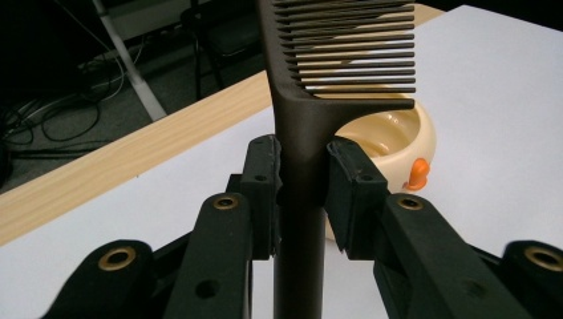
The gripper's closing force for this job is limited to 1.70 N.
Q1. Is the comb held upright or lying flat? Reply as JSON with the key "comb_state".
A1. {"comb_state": "upright"}

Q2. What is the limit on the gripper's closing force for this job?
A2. The closing force is limited to 1.70 N.

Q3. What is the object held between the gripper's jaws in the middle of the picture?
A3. It is a dark comb with a long handle.

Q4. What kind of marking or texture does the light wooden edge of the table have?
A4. It has a fine wood grain running along it.

Q5. How far off is the small orange knob seen at 417,174 from whoever took this picture?
A5. about 17.1 cm

Q6. I need the actual distance from the point seen at 391,141 to the small orange knob seen at 417,174, not the on-screen one.
A6. about 7.0 cm

